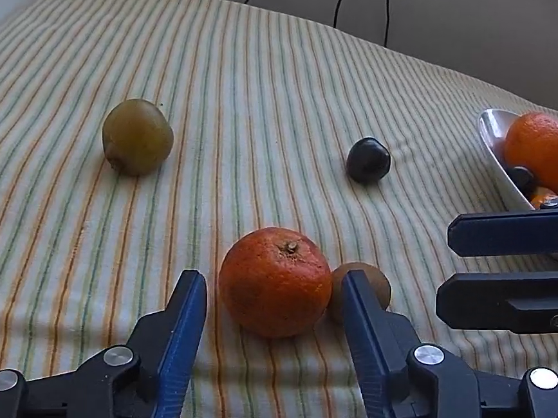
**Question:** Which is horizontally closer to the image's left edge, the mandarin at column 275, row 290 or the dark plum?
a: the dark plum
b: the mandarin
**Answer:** b

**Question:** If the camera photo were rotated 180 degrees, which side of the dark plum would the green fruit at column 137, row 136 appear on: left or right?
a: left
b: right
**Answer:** b

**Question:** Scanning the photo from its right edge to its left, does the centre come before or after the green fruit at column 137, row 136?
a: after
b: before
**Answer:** b

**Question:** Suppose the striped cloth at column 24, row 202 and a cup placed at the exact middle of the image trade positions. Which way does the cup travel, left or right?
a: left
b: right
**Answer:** a

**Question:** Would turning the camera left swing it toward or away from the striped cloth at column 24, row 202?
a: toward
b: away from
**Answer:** a

